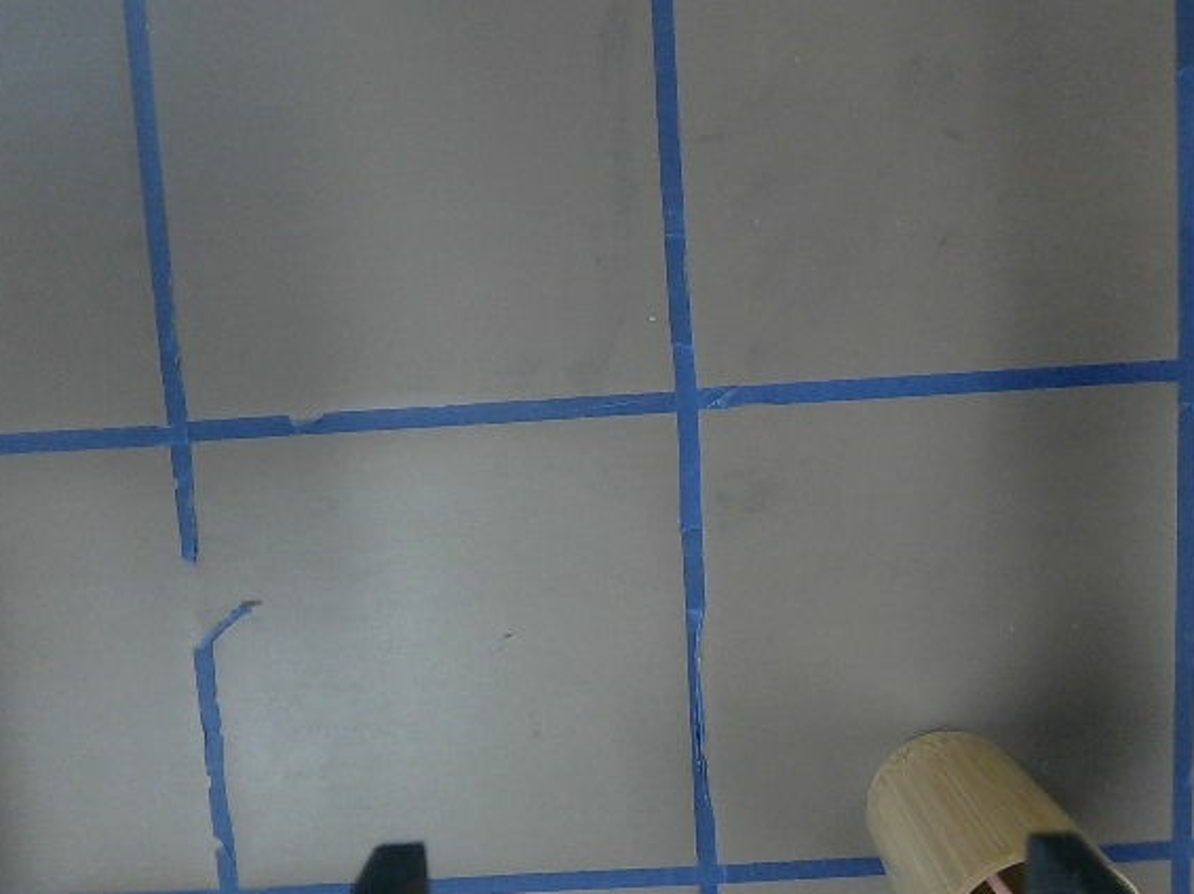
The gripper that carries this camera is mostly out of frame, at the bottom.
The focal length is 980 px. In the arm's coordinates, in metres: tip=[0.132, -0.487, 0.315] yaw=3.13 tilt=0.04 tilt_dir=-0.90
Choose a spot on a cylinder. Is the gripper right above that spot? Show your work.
Cylinder: at (954, 810)
Spot straight below the gripper: (691, 584)
Gap right in the image ~ 0.108 m
Gap up in the image ~ -0.087 m
Image right, in the arm's axes = (cos(yaw), sin(yaw)) = (cos(3.13), sin(3.13)) = (-1.000, 0.012)
Image up, in the arm's axes = (-sin(yaw), cos(yaw)) = (-0.012, -1.000)
Move = gap right * image right + gap up * image up = 0.108 * (-1.000, 0.012) + (-0.087) * (-0.012, -1.000) = (-0.107, 0.088) m
Goal = tip + move = (0.132, -0.487) + (-0.107, 0.088) = (0.025, -0.399) m
Distance to move = sqrt((-0.107)**2 + 0.088**2) = 0.139 m
Lined up (within 0.02 m)? 0.139 >= 0.02, so no
